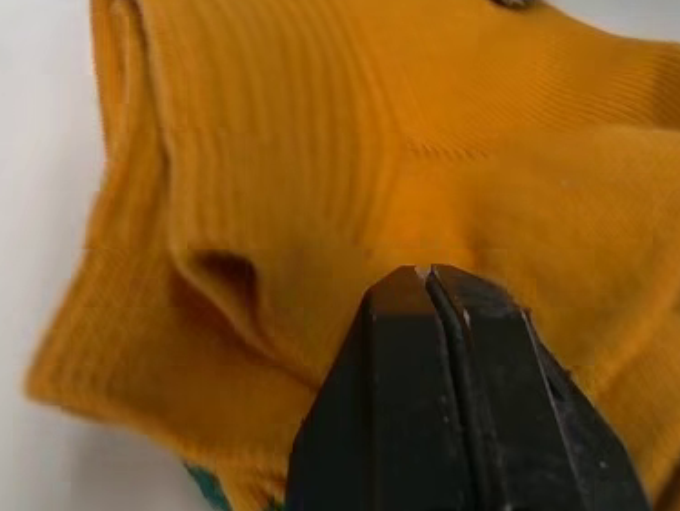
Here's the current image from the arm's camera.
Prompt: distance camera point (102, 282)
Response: 83 millimeters

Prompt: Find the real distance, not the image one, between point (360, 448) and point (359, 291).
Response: 35 millimeters

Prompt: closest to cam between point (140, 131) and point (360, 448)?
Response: point (360, 448)

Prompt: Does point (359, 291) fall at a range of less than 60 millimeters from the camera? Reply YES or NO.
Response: NO

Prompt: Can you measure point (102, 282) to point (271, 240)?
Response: 20 millimeters

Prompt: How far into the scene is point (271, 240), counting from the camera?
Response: 90 millimeters

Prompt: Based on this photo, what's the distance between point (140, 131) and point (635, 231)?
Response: 67 millimeters

